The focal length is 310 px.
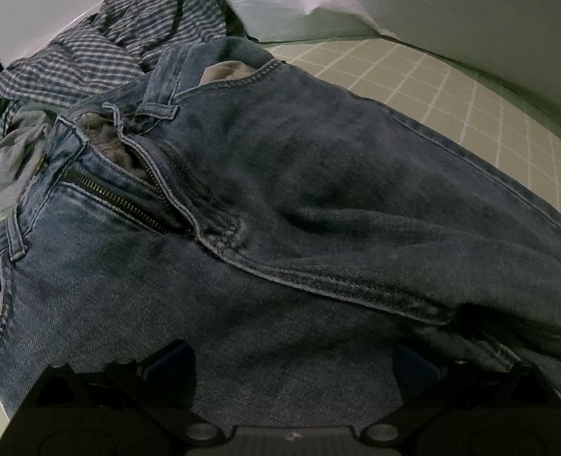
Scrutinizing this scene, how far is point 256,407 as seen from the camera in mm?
115

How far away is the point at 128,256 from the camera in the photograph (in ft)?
0.469

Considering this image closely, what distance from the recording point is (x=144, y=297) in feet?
0.443

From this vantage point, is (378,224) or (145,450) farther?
(378,224)

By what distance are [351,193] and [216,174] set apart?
3.12 inches

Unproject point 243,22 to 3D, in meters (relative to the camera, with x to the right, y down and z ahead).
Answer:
(-0.045, -0.244, 0.295)

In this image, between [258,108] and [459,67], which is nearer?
[258,108]

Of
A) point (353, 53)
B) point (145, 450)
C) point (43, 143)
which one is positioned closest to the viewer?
point (145, 450)

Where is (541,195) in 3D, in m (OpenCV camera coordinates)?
(0.240, -0.036, 0.200)

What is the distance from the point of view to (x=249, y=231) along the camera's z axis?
0.155 meters

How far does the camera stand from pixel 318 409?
4.49 inches

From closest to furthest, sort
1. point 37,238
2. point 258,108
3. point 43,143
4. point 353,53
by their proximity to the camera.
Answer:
point 37,238 → point 258,108 → point 43,143 → point 353,53

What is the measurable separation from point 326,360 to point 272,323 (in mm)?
30

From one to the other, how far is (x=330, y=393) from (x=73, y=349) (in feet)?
0.418

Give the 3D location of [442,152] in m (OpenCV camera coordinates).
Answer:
(0.119, -0.058, 0.197)

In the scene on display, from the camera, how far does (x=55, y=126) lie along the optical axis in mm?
152

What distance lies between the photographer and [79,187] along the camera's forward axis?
0.470 ft

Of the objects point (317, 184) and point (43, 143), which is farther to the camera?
point (43, 143)

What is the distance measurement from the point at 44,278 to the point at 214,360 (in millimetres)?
109

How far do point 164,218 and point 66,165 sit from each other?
0.251ft

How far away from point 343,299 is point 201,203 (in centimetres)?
9.0

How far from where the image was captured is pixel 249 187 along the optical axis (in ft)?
0.567

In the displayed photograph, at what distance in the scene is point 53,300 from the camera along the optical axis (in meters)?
0.125
